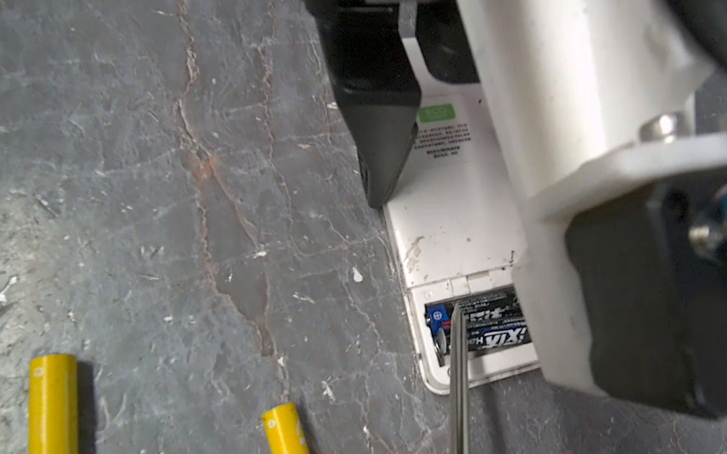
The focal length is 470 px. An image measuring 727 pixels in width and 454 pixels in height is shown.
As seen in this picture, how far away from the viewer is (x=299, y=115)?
20.6 centimetres

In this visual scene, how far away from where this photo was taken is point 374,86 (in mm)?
115

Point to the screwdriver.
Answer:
(459, 415)

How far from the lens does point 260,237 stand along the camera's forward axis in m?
0.183

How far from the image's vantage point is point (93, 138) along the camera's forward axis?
18.9 centimetres

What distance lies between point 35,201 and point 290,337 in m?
0.089

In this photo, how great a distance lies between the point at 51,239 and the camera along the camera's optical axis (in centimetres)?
17.3

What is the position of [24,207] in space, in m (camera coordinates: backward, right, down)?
(-0.176, -0.104, -0.004)

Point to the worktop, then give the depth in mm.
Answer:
(16, 152), 183 mm

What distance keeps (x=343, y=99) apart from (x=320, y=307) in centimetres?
8.3

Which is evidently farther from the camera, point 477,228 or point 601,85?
point 477,228

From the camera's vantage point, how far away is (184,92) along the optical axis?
0.202 metres

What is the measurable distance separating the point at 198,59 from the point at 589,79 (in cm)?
17.1

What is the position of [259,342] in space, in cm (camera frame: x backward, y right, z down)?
(-16.9, -3.3, 3.7)

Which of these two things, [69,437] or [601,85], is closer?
[601,85]

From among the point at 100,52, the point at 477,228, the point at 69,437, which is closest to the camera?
the point at 69,437

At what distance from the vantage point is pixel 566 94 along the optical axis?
78 millimetres

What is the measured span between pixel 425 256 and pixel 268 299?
0.188 feet

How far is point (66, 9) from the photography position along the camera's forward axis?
0.681ft
